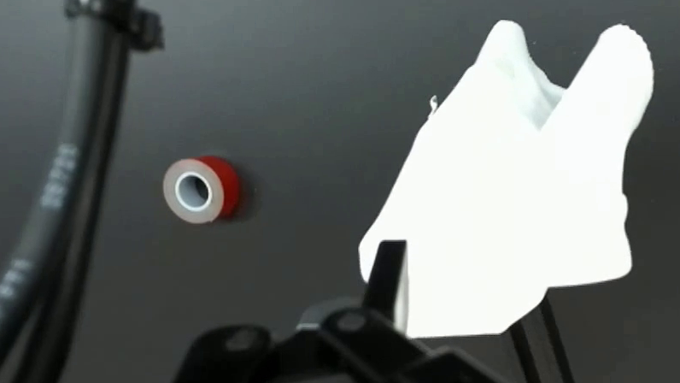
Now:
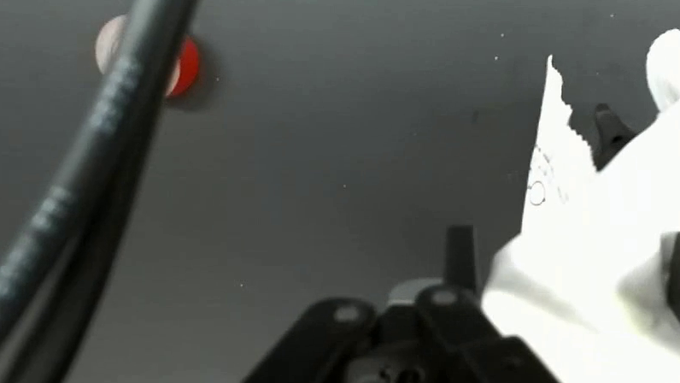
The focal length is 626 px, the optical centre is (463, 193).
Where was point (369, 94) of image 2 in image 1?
[369, 167]
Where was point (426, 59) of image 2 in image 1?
[403, 125]
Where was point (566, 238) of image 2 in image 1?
[407, 201]
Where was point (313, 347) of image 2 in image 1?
on the gripper
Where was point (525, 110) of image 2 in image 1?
hidden
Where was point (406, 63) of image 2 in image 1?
[389, 133]
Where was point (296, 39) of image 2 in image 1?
[303, 141]
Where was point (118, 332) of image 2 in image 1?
out of view
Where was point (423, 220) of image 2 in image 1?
hidden
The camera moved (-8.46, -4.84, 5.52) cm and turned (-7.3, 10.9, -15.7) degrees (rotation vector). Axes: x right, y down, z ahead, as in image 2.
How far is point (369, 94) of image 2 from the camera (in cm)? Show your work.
Match in image 1: (369, 167)
Lens distortion: small
With the camera's turn undone = (369, 167) rotated by (7.3, -10.9, 15.7) degrees = (264, 41)
Shift in x = 264 - 369 = -105 px
Pixels from centre = 264 - 463 = -199 px
Depth = (focal length · move right - pixels from centre · move ahead) / shift = (626 · (-8.46) - (-199) · 5.52) / (-105) = (-5295.96 - (-1098.48)) / (-105) = -4197.48 / (-105) = 40.0 cm
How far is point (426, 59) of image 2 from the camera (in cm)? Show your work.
Match in image 1: (403, 125)
Lens distortion: small
With the camera's turn undone = (403, 125) rotated by (7.3, -10.9, 15.7) degrees = (311, 8)
Shift in x = 311 - 426 = -115 px
Pixels from centre = 311 - 463 = -152 px
Depth = (focal length · move right - pixels from centre · move ahead) / shift = (626 · (-8.46) - (-152) · 5.52) / (-115) = (-5295.96 - (-839.04)) / (-115) = -4456.92 / (-115) = 38.8 cm
